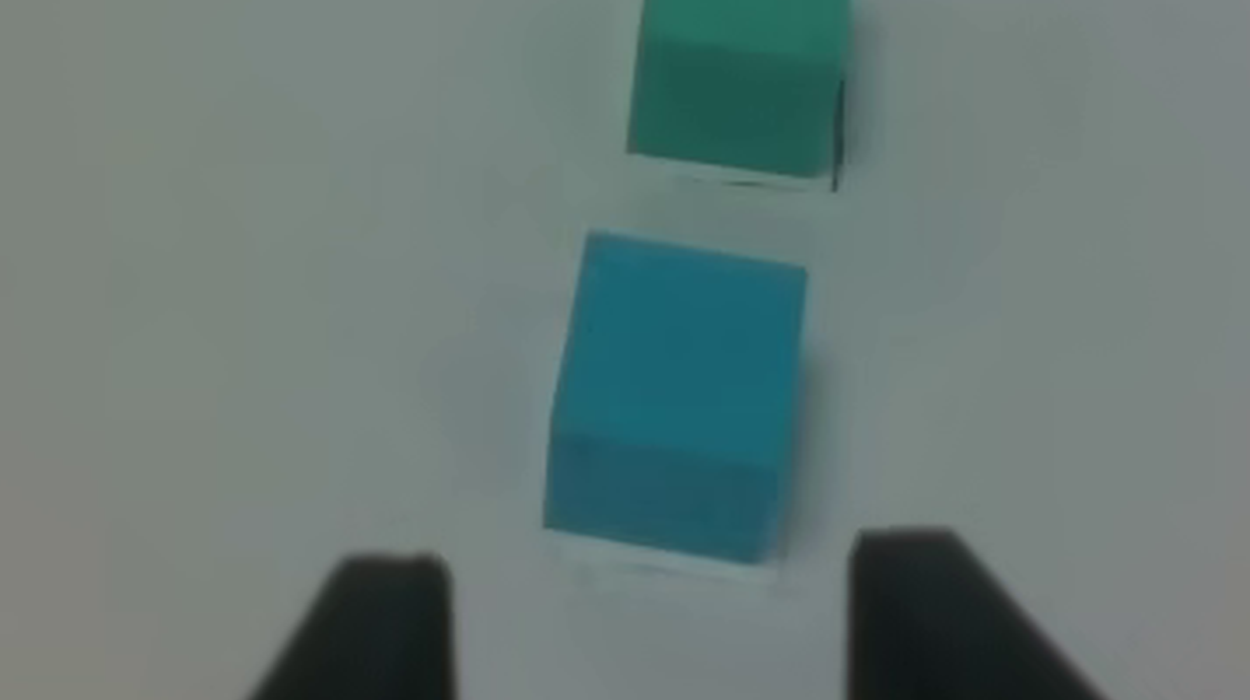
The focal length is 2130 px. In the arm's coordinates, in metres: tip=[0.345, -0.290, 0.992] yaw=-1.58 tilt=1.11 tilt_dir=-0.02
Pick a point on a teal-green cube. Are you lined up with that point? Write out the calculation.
Teal-green cube: pixel (744, 26)
Spot straight below the gripper: below the picture
Offset right in the picture ~ 0.046 m
Offset up in the picture ~ 0.227 m
Picture right, in the arm's axes = (cos(yaw), sin(yaw)) = (cos(-1.58), sin(-1.58)) = (-0.009, -1.000)
Picture up, in the arm's axes = (-sin(yaw), cos(yaw)) = (1.000, -0.009)
Move = offset right * picture right + offset up * picture up = 0.046 * (-0.009, -1.000) + 0.227 * (1.000, -0.009) = (0.227, -0.048) m
New position = tip + move = (0.345, -0.290) + (0.227, -0.048) = (0.572, -0.338) m
Distance to move = sqrt(0.227**2 + (-0.048)**2) = 0.232 m
Lined up (within 0.02 m)? 0.232 >= 0.02, so no
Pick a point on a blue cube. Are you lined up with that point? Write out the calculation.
Blue cube: pixel (677, 393)
Spot straight below the gripper: below the picture
Offset right in the picture ~ 0.029 m
Offset up in the picture ~ 0.146 m
Picture right, in the arm's axes = (cos(yaw), sin(yaw)) = (cos(-1.58), sin(-1.58)) = (-0.009, -1.000)
Picture up, in the arm's axes = (-sin(yaw), cos(yaw)) = (1.000, -0.009)
Move = offset right * picture right + offset up * picture up = 0.029 * (-0.009, -1.000) + 0.146 * (1.000, -0.009) = (0.146, -0.030) m
New position = tip + move = (0.345, -0.290) + (0.146, -0.030) = (0.491, -0.320) m
Distance to move = sqrt(0.146**2 + (-0.030)**2) = 0.149 m
Lined up (within 0.02 m)? 0.149 >= 0.02, so no
